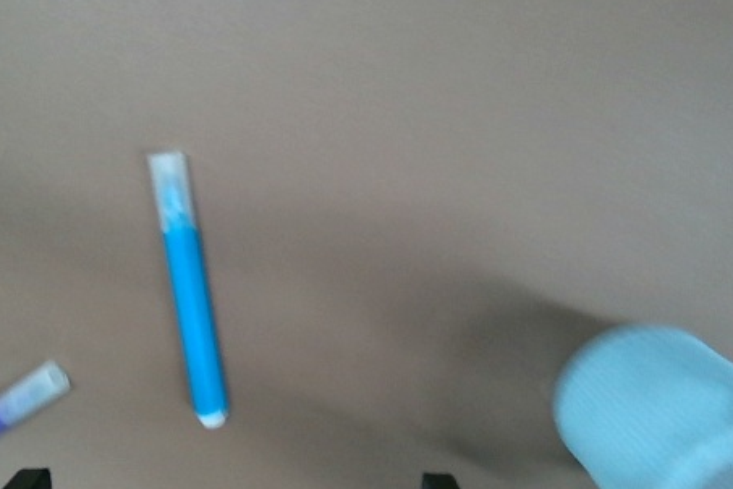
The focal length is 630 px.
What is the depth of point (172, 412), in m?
0.320
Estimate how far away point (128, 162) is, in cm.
29.0
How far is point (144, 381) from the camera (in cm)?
31.6
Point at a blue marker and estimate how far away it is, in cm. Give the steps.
Location: (169, 167)
Edges: (166, 153), (215, 427)
Span in the image = sqrt((215 - 166)^2 + (427 - 153)^2) = 278 px
Physical span: about 13.6 cm
Depth = focal length * physical span / span in the image = 630 * 13.6 / 278 = 30.8 cm
